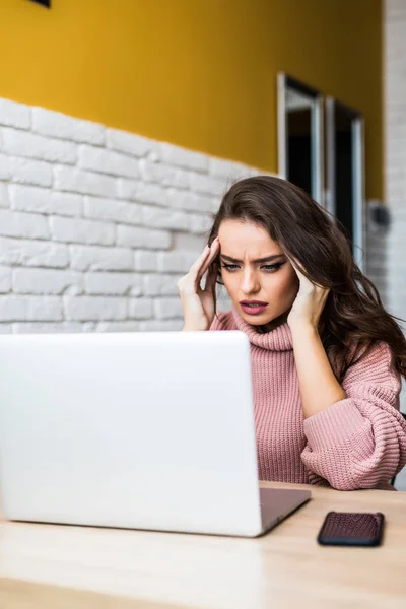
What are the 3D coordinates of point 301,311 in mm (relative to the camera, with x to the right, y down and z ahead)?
(207, 14, 1718)

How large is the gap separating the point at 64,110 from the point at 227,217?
0.86 metres

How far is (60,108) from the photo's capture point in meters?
2.44

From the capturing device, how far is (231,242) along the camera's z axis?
180 cm

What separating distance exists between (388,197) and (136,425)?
409cm

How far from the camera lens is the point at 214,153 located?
320 centimetres

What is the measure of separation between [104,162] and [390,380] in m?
1.30

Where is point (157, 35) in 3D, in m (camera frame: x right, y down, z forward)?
(-0.16, -0.95, 2.89)

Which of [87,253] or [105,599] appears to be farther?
[87,253]

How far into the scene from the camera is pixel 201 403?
1.06 metres

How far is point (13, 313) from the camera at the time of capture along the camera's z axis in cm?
225

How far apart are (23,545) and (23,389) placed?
8.4 inches

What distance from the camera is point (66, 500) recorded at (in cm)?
117

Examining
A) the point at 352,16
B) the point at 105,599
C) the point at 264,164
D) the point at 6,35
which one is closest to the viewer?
the point at 105,599

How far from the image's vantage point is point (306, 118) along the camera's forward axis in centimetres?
396

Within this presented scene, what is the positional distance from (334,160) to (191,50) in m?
1.41

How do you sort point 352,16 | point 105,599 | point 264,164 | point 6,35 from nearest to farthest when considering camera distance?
point 105,599
point 6,35
point 264,164
point 352,16

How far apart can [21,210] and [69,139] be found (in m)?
0.31

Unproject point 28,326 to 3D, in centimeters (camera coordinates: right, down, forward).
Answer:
(-49, 6, 231)

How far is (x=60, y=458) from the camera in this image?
45.5 inches

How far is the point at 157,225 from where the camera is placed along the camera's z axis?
285 centimetres

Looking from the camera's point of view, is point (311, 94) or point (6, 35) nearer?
point (6, 35)

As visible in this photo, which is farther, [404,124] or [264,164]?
[404,124]
